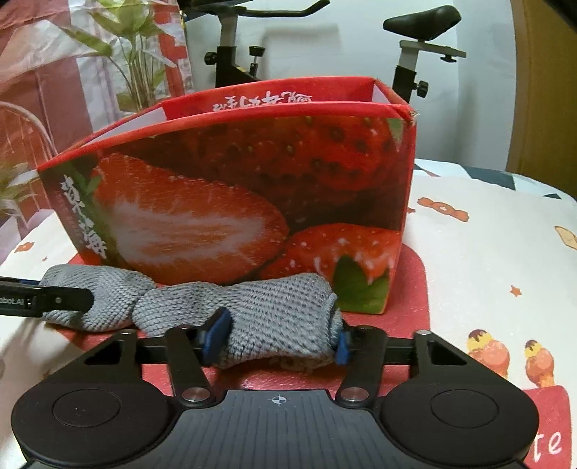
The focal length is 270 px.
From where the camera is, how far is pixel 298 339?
0.373 ft

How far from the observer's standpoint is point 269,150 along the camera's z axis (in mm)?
112

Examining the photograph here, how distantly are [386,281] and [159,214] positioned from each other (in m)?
0.143

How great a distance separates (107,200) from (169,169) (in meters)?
0.072

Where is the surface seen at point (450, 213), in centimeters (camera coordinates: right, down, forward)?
(18.2, -4.1, 24.0)

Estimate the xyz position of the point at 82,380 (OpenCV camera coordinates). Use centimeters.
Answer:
(-5.5, 3.6, 5.5)

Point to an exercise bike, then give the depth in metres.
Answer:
(415, 47), 0.514 metres

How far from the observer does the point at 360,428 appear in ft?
0.160

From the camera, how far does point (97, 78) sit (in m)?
0.418

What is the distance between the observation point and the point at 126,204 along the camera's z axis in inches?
6.35

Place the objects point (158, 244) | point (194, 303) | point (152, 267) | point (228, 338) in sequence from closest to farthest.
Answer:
point (228, 338) < point (194, 303) < point (158, 244) < point (152, 267)

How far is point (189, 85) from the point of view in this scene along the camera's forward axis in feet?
2.292

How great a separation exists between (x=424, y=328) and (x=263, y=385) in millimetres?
107

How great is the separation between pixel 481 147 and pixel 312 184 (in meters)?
0.795

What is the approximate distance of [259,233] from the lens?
14.6cm

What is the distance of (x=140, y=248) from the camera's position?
0.188m

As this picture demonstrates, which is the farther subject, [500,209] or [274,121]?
[500,209]

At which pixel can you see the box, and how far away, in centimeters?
(234, 195), 13.3 centimeters

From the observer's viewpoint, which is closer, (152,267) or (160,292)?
(160,292)

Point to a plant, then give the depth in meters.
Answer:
(133, 58), 0.483 meters
